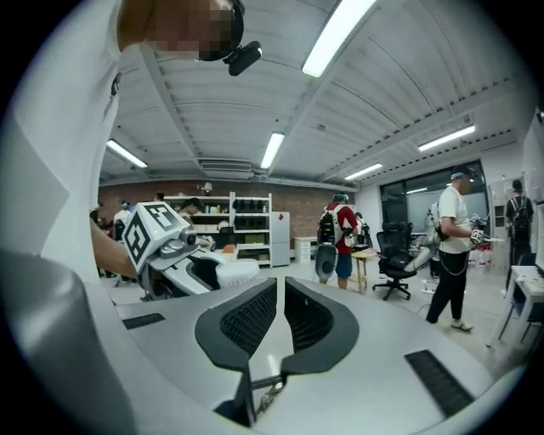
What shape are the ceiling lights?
Long, straight tubes or bars
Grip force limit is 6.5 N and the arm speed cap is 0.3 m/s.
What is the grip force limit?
6.5 N
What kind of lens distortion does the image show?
Wide fisheye distortion
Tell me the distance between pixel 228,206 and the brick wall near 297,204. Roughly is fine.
7 feet
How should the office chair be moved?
Hold it by the backrest and roll it slowly on its casters, keeping clear of people.
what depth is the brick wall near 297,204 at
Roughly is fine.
14 feet
